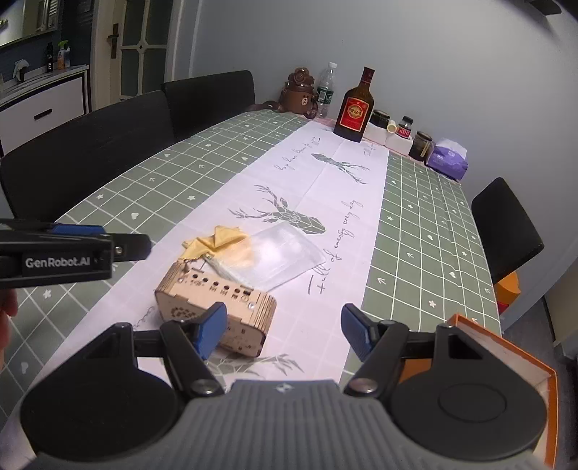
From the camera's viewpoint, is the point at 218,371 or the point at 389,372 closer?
the point at 389,372

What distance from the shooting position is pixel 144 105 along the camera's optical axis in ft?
1.617

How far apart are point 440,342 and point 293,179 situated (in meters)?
0.522

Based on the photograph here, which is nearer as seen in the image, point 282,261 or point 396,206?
point 282,261

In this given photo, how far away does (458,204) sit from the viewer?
0.699m

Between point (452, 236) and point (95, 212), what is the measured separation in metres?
0.740

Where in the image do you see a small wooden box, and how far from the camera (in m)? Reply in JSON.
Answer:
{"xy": [211, 291], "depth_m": 0.243}

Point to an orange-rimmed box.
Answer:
[512,361]

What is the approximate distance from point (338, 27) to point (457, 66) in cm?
45.3

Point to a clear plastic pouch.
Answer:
[278, 259]

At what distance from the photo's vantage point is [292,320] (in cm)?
32.5

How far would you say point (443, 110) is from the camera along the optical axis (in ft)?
2.566

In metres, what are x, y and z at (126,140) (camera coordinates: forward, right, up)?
(0.480, -0.342, 0.222)

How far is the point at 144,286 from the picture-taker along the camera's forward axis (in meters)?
0.308

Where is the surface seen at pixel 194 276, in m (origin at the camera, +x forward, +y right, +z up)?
(0.253, -0.089, -0.032)

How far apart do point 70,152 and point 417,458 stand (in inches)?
22.90

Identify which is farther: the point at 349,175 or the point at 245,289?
the point at 349,175

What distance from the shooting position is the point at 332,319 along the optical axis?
33.8 cm

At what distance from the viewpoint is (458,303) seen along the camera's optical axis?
40.0 cm

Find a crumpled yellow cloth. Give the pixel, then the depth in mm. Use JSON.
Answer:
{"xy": [213, 240], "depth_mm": 367}

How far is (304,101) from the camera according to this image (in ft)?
2.923
